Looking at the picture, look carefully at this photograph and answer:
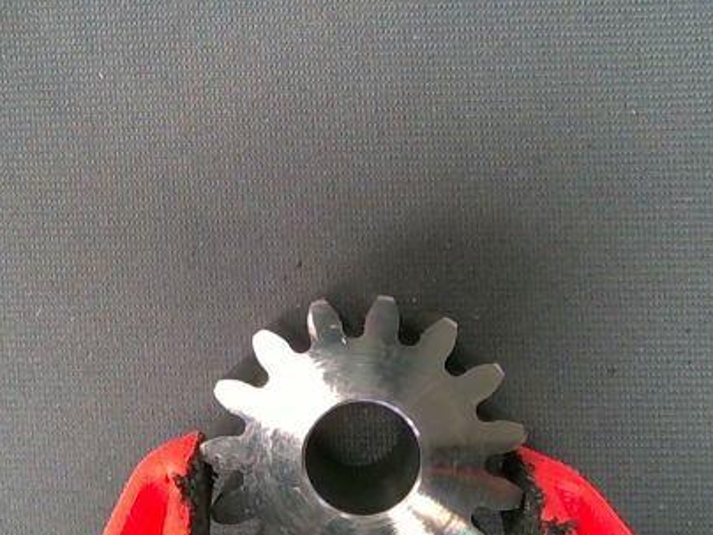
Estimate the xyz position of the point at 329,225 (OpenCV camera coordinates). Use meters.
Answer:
(-0.005, -0.007, 0.111)

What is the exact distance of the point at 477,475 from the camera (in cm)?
9.2

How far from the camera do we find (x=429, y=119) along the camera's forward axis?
112mm

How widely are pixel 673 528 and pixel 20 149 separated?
4.84 inches

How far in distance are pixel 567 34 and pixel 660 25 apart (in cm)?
1.5

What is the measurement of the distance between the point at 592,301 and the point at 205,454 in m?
0.07

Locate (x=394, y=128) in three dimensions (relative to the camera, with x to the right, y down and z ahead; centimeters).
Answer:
(0.6, -2.2, 11.2)

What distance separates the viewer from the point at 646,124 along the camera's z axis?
0.11 metres

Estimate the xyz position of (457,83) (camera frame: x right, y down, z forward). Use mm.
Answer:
(16, -29, 113)

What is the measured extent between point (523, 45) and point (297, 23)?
0.04 meters

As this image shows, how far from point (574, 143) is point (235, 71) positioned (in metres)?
0.06

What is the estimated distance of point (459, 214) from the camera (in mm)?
112

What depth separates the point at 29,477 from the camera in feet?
0.36

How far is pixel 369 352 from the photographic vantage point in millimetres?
95

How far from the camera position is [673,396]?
11.3cm

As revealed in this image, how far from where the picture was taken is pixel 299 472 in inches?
3.47

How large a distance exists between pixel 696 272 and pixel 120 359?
0.09m

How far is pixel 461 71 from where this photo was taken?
11.3 cm
